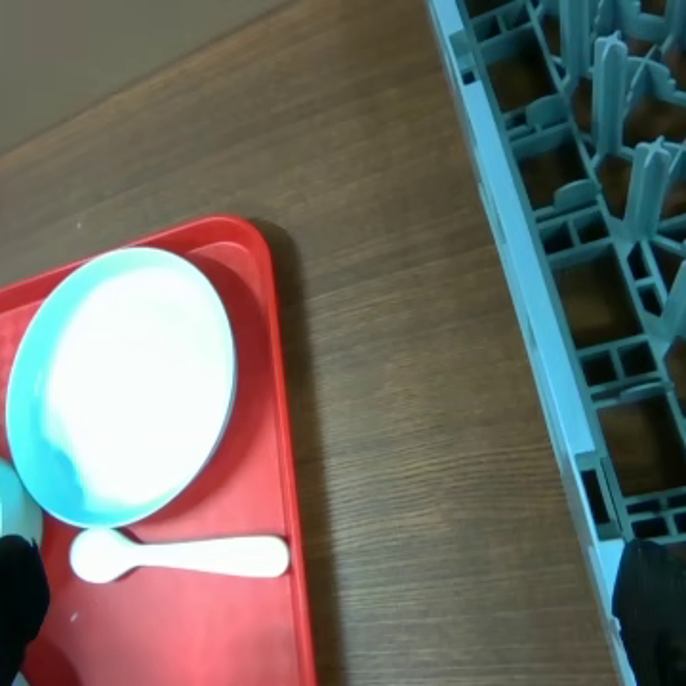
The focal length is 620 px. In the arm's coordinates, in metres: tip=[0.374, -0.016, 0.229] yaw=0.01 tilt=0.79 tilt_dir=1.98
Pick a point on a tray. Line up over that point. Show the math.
Tray: at (164, 627)
Spot straight below the gripper: (499, 537)
Gap right in the image: about -0.197 m
Gap up in the image: about -0.054 m
Image right, in the arm's axes = (cos(yaw), sin(yaw)) = (cos(0.01), sin(0.01)) = (1.000, 0.010)
Image up, in the arm's axes = (-sin(yaw), cos(yaw)) = (-0.010, 1.000)
Move = gap right * image right + gap up * image up = -0.197 * (1.000, 0.010) + (-0.054) * (-0.010, 1.000) = (-0.196, -0.056) m
New position = tip + move = (0.374, -0.016) + (-0.196, -0.056) = (0.178, -0.072) m
Distance to move = sqrt((-0.196)^2 + (-0.056)^2) = 0.204 m
Lined up already (within 0.02 m)? 0.204 >= 0.02, so no
